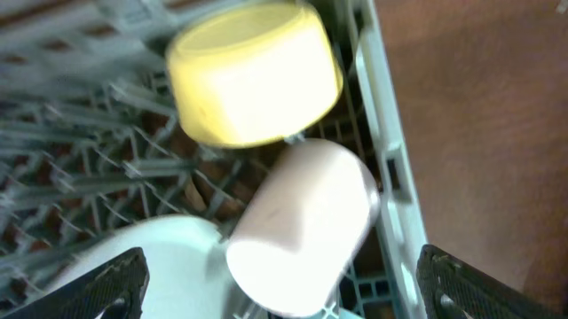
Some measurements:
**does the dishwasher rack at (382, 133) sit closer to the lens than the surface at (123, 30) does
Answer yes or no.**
yes

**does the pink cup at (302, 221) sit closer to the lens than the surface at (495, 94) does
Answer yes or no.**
yes

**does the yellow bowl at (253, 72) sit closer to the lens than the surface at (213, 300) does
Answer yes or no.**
yes

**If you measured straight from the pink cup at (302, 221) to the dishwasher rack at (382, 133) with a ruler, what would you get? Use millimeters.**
~62 millimeters

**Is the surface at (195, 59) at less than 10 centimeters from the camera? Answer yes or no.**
no

